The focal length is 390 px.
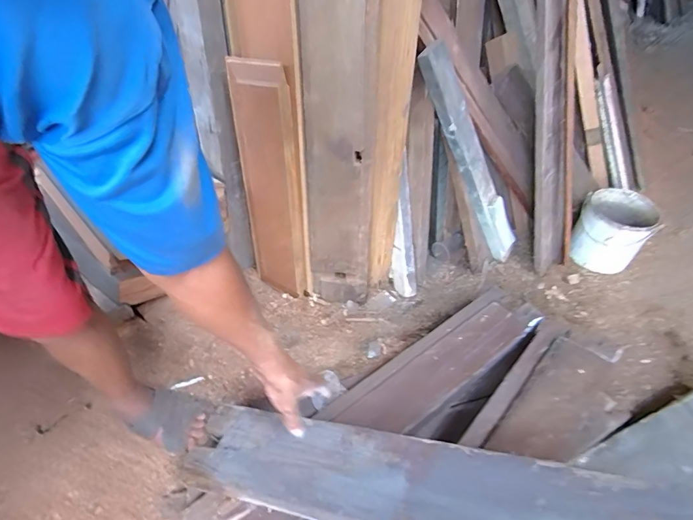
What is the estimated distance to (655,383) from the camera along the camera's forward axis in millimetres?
905

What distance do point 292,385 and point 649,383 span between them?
86.0 cm

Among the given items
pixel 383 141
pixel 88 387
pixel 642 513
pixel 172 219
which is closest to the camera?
pixel 172 219

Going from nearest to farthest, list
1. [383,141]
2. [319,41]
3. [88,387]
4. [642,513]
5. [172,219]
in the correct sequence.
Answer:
[172,219] → [642,513] → [319,41] → [383,141] → [88,387]

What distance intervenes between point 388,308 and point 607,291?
0.61m

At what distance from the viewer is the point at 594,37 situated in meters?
1.04

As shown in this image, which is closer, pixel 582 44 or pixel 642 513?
pixel 642 513

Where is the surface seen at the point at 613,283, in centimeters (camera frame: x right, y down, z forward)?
(76.5, 6.7, 111.7)

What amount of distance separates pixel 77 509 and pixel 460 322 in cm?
86.4

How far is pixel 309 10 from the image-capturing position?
696 millimetres

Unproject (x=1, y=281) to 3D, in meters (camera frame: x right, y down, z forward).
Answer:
(-0.441, 0.027, 0.493)

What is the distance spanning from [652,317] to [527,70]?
2.492 ft

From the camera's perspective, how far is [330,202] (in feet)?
3.01

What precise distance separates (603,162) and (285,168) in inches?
40.48

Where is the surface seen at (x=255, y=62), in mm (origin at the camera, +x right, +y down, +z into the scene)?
(-187, -406, 795)

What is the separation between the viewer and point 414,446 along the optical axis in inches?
24.26

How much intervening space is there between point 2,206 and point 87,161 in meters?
0.34

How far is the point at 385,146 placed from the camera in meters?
0.87

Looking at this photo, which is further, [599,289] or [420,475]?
[599,289]

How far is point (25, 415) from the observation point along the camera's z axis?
36.31 inches

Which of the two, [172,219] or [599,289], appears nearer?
[172,219]

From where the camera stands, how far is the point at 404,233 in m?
1.05

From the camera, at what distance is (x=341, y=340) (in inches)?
39.39
